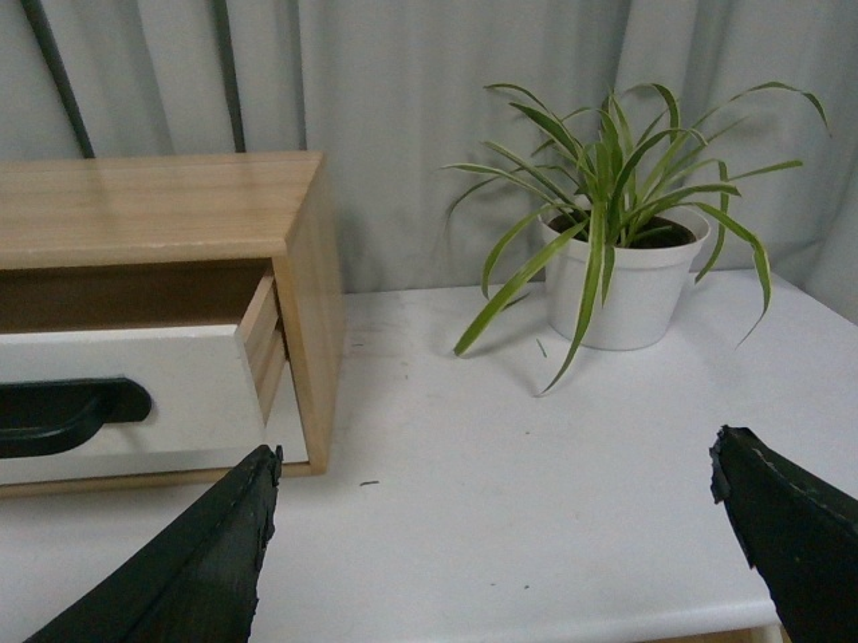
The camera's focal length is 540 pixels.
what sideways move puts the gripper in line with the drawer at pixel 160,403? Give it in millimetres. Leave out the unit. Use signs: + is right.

-155

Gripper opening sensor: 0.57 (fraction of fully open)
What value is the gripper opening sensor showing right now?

0.57 of fully open

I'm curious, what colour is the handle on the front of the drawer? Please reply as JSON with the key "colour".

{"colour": "black"}

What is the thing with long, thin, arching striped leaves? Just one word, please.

Plant

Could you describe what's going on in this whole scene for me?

A white tabletop holds a light wooden cabinet with a partly open drawer on the left and a leafy potted plant at the back right. Pale curtains hang behind them, and two dark gripper fingers reach in from the bottom corners.

